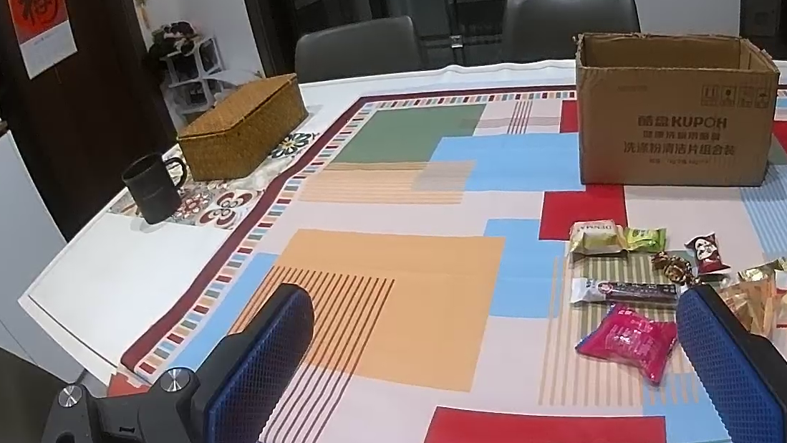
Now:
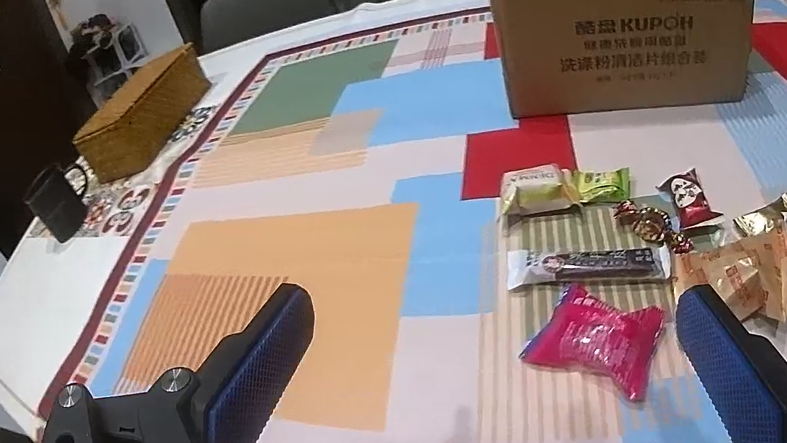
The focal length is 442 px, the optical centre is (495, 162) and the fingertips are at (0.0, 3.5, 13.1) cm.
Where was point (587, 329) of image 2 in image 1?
[625, 330]
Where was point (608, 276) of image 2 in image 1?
[643, 300]
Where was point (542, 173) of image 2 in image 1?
[603, 225]
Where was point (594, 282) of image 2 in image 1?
[632, 304]
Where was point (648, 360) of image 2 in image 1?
[665, 357]
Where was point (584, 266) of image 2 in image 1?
[627, 291]
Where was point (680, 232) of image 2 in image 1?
[697, 276]
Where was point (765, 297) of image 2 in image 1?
[750, 321]
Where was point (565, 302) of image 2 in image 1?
[611, 313]
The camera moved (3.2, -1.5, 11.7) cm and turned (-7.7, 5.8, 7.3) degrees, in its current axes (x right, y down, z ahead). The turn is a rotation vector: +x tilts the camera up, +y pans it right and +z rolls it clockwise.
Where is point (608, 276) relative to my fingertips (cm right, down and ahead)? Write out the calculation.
Match in image 1: (643, 300)
Lens distortion: too large to triangulate
Depth ≈ 26.3 cm
Right of the camera ≈ 7.1 cm
Down from the camera ≈ 7.1 cm
From the fingertips = (right, down, depth) - fingertips = (7.1, 7.1, 26.3) - (0.0, 3.5, 13.1) = (7.1, 3.6, 13.2) cm
Would closing now pinch that exact spot? no
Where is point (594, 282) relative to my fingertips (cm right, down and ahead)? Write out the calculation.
Match in image 1: (632, 304)
Lens distortion: too large to triangulate
Depth ≈ 27.2 cm
Right of the camera ≈ 6.4 cm
Down from the camera ≈ 7.8 cm
From the fingertips = (right, down, depth) - fingertips = (6.4, 7.8, 27.2) - (0.0, 3.5, 13.1) = (6.4, 4.3, 14.1) cm
Would closing now pinch that exact spot? no
